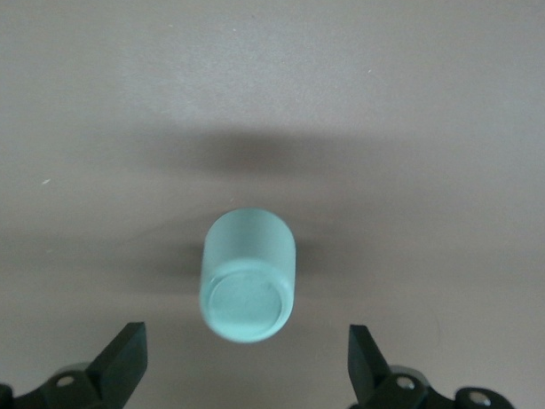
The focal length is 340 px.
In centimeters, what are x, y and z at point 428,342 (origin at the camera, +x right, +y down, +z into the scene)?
(14.3, 12.6, 31.1)

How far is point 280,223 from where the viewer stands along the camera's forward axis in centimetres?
27.5

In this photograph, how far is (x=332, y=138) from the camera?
26.2cm

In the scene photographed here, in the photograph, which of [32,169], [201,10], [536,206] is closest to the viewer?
[201,10]

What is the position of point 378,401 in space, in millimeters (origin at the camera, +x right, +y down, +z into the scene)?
(30, 56, 96)

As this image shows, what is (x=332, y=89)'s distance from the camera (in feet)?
0.83

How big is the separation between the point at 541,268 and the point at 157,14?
1.218ft

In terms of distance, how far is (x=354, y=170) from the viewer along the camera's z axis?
0.882 ft

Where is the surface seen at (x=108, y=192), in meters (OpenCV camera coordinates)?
(-0.126, -0.010, 0.265)

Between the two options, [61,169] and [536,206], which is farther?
[536,206]

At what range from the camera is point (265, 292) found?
205mm

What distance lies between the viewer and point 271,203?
272 mm

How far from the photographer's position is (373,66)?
0.25m

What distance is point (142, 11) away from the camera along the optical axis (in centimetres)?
23.5

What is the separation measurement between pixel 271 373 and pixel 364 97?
25.2 centimetres

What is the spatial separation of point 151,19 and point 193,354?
0.886 ft

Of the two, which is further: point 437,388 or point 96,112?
point 437,388

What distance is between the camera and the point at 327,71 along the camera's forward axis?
9.83 inches

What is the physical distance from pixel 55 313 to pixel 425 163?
0.33 m

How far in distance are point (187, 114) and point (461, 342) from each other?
12.27 inches

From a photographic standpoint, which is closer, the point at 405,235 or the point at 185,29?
the point at 185,29

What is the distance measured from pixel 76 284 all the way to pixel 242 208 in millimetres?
153

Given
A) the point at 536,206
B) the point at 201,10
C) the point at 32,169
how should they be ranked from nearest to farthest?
the point at 201,10, the point at 32,169, the point at 536,206
